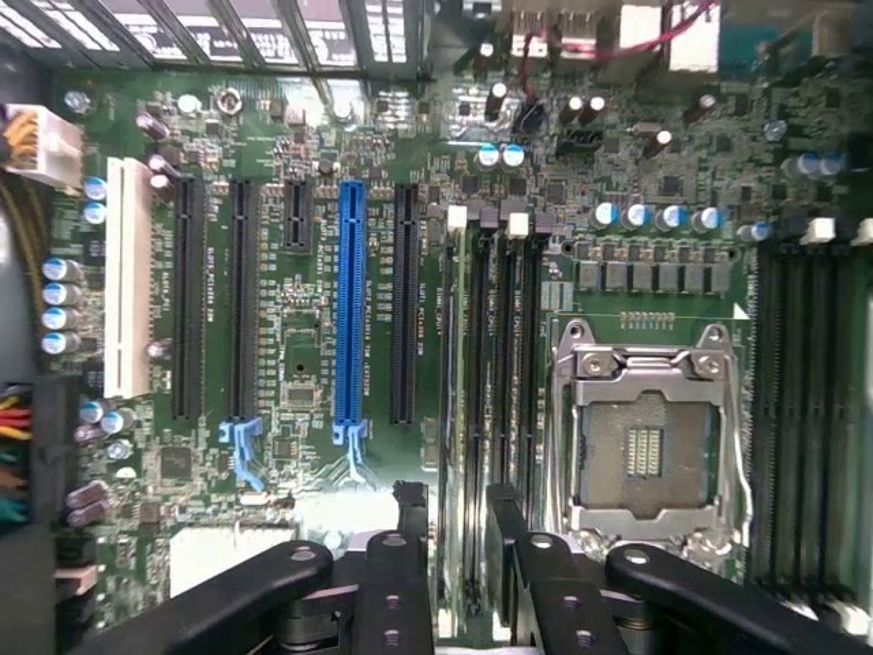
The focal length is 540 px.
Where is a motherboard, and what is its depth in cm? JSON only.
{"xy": [438, 283], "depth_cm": 20.9}
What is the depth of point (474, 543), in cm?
20.9
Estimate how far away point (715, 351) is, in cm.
21.0
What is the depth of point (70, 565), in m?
0.201
